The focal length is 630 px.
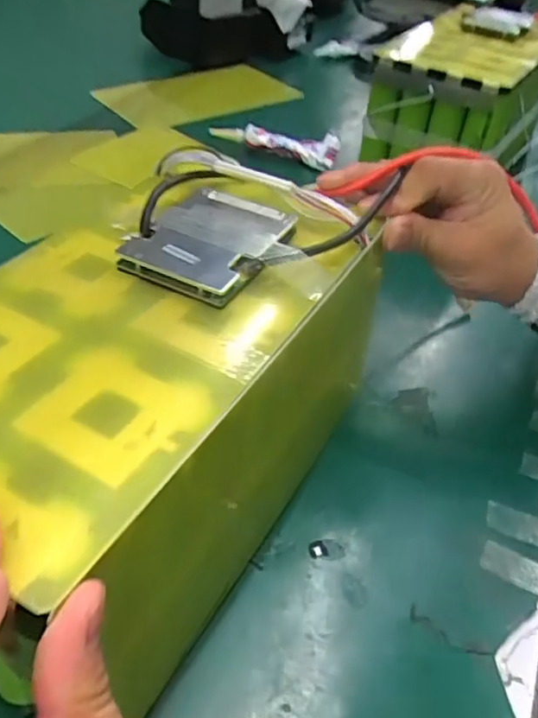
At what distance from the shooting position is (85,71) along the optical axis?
113.7 centimetres

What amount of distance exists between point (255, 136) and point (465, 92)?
0.25 meters

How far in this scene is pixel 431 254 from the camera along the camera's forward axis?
37.6 centimetres

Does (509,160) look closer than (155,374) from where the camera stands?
No

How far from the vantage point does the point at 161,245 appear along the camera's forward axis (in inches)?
11.98

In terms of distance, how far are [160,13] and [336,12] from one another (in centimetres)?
43.0

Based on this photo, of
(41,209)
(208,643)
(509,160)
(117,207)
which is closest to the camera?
(208,643)

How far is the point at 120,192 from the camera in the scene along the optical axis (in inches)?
25.77

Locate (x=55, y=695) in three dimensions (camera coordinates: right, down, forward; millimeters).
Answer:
(-58, 92, 171)

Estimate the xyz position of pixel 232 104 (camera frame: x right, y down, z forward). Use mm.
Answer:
(-59, -415, 1012)

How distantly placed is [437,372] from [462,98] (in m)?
0.29

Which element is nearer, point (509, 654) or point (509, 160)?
point (509, 654)

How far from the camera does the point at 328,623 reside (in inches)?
12.96

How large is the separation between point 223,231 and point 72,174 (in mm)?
416

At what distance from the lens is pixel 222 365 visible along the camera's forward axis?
263 millimetres

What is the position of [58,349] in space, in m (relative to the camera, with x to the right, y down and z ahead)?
(-0.088, -0.004, 0.259)

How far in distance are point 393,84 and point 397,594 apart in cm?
47.9

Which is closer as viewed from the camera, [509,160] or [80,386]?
[80,386]

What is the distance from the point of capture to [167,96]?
0.95 meters

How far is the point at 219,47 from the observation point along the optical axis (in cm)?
99.1

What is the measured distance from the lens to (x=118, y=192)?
0.65 m

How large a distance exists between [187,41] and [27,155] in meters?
0.44

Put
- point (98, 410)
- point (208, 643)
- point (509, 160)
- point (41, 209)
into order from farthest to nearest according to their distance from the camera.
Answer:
point (509, 160) → point (41, 209) → point (208, 643) → point (98, 410)
